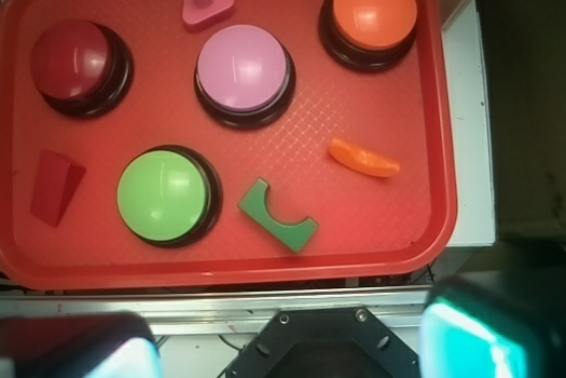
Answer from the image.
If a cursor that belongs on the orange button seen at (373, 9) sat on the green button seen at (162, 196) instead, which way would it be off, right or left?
left
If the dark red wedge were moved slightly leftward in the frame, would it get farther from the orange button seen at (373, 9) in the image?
yes
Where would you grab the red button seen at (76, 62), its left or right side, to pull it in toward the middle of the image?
right
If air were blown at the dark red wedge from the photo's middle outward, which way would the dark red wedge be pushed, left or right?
left
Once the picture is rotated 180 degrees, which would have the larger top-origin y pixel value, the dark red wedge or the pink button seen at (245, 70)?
the pink button
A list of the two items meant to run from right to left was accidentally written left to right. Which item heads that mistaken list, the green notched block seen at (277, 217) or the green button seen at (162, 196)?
the green button
